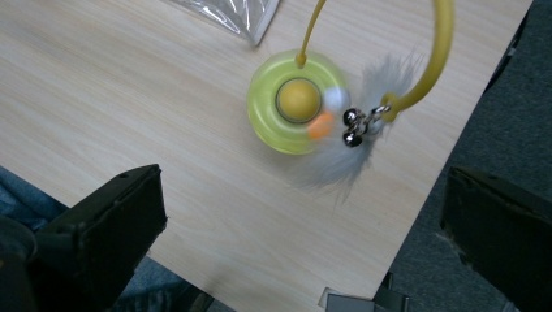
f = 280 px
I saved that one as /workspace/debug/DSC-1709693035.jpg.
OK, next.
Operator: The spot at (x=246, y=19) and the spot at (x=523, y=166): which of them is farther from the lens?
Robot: The spot at (x=523, y=166)
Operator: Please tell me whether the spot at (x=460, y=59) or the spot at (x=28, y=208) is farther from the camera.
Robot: The spot at (x=28, y=208)
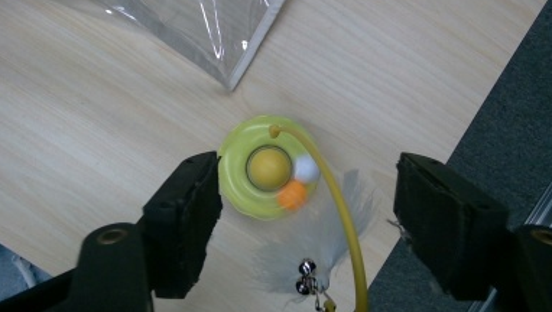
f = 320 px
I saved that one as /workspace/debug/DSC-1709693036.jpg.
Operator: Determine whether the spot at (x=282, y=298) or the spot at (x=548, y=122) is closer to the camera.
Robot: The spot at (x=282, y=298)
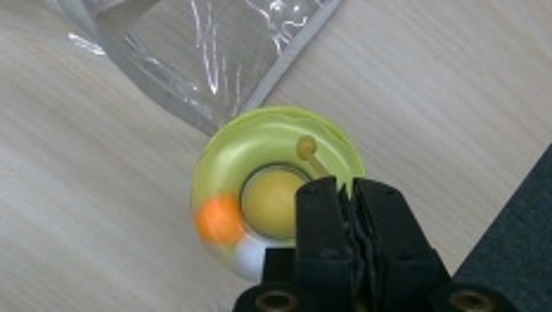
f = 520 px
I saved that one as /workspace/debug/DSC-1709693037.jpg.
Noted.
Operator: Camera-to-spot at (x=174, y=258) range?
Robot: 41.1 centimeters
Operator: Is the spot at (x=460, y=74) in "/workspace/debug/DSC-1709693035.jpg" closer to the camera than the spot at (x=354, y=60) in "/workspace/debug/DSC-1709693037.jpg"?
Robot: Yes
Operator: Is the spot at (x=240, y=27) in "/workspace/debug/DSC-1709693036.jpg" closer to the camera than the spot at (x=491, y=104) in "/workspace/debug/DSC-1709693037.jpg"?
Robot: Yes
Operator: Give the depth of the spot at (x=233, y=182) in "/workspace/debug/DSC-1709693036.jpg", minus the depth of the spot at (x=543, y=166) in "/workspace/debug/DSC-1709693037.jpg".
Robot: -87.0 centimeters
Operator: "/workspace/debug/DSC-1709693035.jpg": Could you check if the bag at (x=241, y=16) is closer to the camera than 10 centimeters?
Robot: No
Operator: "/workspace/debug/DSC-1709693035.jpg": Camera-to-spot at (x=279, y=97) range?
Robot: 22.9 centimeters
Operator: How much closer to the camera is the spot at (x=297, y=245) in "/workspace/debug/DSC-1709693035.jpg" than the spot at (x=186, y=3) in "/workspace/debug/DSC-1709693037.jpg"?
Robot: 13.6 centimeters
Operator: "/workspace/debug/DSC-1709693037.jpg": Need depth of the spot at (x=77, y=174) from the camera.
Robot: 40.6 centimeters
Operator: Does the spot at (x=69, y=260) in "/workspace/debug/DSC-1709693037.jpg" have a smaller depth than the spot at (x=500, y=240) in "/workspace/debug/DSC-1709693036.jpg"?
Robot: No
